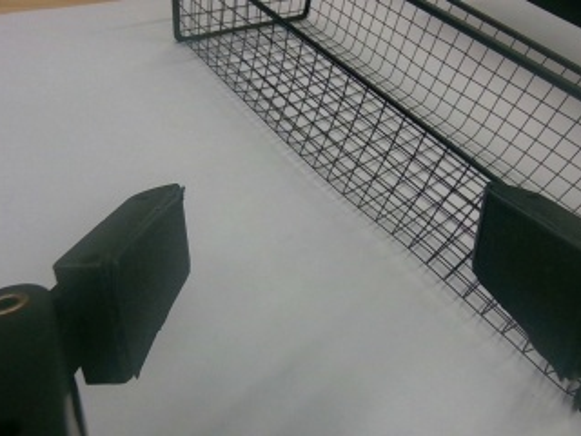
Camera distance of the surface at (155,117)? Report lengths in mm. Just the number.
271
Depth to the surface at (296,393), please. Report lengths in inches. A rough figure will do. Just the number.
7
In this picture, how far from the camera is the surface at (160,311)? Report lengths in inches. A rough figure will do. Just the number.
3
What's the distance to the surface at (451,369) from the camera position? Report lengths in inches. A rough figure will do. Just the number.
7
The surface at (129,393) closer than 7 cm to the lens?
no
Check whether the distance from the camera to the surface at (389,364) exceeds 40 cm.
no
